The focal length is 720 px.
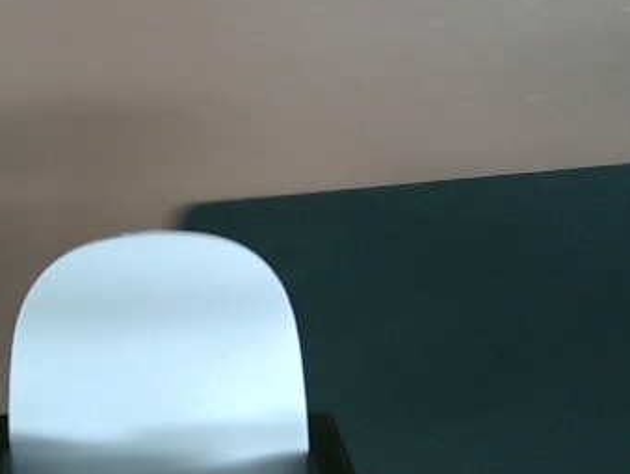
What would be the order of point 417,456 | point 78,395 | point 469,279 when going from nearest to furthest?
1. point 78,395
2. point 469,279
3. point 417,456

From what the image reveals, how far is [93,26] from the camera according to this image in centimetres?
26.6

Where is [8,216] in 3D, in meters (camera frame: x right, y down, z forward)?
(-0.126, -0.008, 0.282)

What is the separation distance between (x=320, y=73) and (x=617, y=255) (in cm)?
15.3

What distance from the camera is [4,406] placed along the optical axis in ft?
1.005

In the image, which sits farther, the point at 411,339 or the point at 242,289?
the point at 411,339

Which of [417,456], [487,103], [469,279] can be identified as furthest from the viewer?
[417,456]

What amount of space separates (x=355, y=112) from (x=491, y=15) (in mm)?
65

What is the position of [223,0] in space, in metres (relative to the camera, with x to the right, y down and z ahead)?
(-0.035, -0.092, 0.272)

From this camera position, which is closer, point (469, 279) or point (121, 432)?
point (121, 432)

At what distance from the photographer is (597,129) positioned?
1.028 feet

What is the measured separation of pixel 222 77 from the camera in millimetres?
280

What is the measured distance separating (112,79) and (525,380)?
0.223m

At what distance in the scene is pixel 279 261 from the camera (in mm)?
307

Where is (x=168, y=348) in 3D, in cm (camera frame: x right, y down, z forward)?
(-3.0, 2.2, 14.4)

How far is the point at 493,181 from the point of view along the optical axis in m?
0.313

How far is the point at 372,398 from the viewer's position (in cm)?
33.2

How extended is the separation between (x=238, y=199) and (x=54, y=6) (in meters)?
0.106

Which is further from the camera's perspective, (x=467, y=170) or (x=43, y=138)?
(x=467, y=170)

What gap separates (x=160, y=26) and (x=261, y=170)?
7.0 centimetres

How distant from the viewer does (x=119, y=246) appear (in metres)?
0.144

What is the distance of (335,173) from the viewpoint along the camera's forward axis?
0.300 m

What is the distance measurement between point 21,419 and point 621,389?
0.289m
